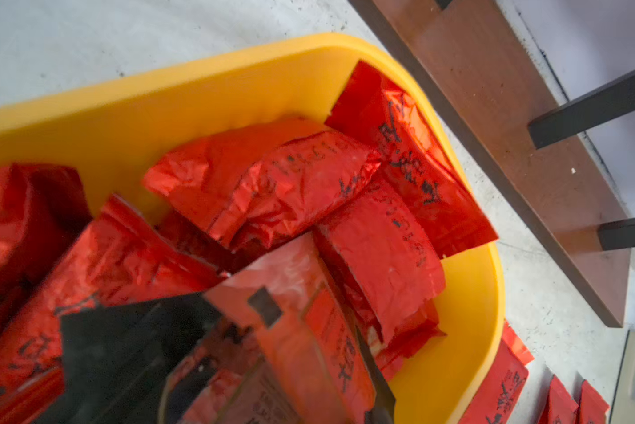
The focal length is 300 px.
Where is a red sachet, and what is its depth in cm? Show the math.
Pixel: (376, 113)
Edges: (346, 84), (483, 243)
Size in pixels = √((483 − 346)² + (243 − 84)²) = 210 px
Actual size ≈ 10.6 cm
Distance from the camera = focal length × actual size / size in pixels = 300 × 10.6 / 210 = 15.1 cm
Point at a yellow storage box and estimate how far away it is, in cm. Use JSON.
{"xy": [106, 128], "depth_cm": 9.0}
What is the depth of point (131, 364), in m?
0.080
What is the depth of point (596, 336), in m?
0.362
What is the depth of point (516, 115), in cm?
29.3
